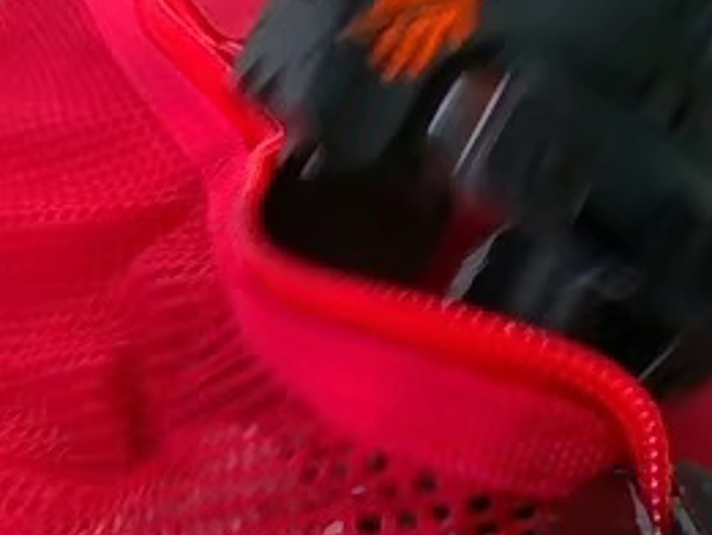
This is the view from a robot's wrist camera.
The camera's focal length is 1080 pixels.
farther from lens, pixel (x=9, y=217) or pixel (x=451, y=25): Pixel (x=9, y=217)
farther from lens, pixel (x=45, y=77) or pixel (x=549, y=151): Pixel (x=45, y=77)
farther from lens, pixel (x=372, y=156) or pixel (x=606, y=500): Pixel (x=372, y=156)
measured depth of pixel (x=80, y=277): 19.3 cm
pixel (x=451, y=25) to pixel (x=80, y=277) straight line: 11.0 cm
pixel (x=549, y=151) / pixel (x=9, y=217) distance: 13.6 cm
